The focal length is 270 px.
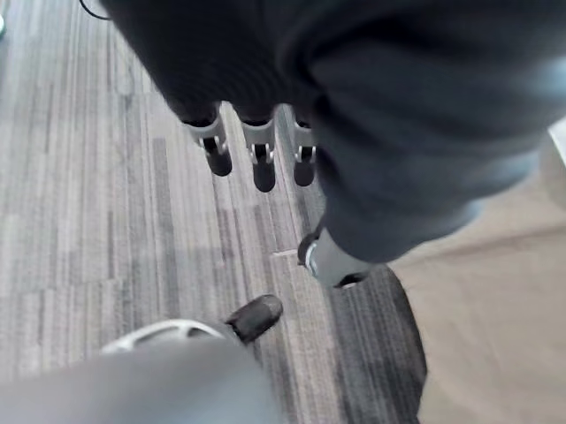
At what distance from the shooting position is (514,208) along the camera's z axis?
0.801 feet

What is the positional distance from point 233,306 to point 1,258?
1.493ft

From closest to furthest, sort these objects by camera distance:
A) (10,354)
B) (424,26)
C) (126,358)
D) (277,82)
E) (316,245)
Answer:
(424,26)
(277,82)
(316,245)
(126,358)
(10,354)

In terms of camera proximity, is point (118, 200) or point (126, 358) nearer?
point (126, 358)

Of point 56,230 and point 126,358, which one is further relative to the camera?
point 56,230

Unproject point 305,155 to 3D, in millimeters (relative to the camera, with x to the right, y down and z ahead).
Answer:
(9, -40, 159)

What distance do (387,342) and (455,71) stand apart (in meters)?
0.618

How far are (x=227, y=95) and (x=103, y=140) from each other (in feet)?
2.329

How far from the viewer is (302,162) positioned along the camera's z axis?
0.166m

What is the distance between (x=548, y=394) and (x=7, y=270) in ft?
2.684

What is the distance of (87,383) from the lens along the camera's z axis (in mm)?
111

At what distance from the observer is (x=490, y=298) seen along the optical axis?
27.8cm

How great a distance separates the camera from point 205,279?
553 mm

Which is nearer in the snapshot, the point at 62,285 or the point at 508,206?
the point at 508,206

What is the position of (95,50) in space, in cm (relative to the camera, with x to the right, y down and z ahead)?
(-51.7, -45.8, 70.9)

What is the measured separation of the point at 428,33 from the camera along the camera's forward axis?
0.123ft

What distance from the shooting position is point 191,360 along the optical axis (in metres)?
0.146

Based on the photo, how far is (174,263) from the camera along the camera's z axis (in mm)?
554

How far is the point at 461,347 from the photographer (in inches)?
12.55

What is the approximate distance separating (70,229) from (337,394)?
2.067 feet

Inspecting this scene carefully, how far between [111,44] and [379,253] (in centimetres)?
95.7

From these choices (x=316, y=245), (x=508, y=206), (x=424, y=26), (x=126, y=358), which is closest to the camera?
(x=424, y=26)

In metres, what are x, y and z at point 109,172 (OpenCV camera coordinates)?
(-0.405, -0.110, 0.600)
